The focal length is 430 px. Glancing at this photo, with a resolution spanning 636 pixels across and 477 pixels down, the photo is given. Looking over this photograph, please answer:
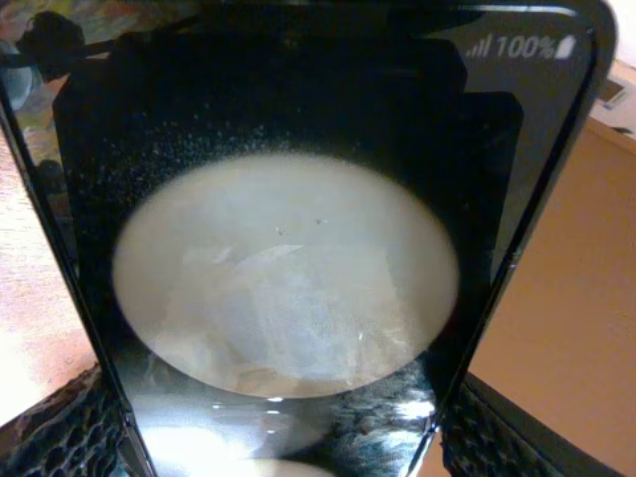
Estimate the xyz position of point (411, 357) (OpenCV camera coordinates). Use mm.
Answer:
(18, 24, 87)

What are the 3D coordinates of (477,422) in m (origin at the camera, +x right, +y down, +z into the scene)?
(0.030, 0.035, 0.084)

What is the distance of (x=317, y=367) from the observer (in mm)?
87

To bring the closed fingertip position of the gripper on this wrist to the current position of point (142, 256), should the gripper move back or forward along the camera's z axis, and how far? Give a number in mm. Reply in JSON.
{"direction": "back", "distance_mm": 26}

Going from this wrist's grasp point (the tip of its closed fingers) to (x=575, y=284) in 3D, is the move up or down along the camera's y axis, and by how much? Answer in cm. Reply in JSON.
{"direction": "down", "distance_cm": 5.3}

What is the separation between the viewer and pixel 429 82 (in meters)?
0.06

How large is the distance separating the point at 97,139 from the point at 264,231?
2.8cm

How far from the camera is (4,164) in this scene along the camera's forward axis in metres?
0.19

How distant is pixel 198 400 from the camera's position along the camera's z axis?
9.1 centimetres

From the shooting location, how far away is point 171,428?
3.79 inches

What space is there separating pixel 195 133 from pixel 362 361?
0.06 metres

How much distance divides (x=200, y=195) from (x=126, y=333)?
33 mm

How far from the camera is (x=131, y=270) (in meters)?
0.07

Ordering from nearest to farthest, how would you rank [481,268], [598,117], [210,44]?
[210,44]
[481,268]
[598,117]

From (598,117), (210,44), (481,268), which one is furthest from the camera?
(598,117)

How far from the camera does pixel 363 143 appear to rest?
0.06m

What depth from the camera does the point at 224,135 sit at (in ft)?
0.20

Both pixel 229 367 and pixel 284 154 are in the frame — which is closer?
pixel 284 154

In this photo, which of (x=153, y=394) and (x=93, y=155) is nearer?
(x=93, y=155)

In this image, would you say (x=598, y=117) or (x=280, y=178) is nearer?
(x=280, y=178)

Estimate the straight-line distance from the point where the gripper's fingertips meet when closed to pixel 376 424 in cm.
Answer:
2.3

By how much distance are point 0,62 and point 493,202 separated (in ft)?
0.23

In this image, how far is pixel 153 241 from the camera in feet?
0.22

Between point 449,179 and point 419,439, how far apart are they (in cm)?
6.7

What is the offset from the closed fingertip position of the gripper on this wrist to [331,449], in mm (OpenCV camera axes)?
(10, 18, 11)

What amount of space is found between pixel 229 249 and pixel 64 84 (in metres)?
0.03

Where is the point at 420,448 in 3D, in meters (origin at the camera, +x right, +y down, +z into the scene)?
(0.025, 0.051, 0.105)
